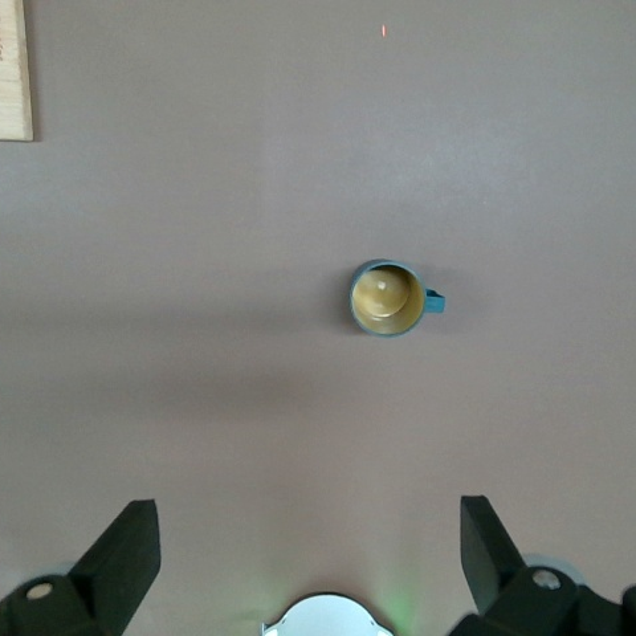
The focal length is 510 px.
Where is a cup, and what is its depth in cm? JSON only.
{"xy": [388, 297], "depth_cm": 63.0}
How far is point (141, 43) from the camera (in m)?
0.591
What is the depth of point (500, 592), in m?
0.112
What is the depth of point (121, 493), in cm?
69.2
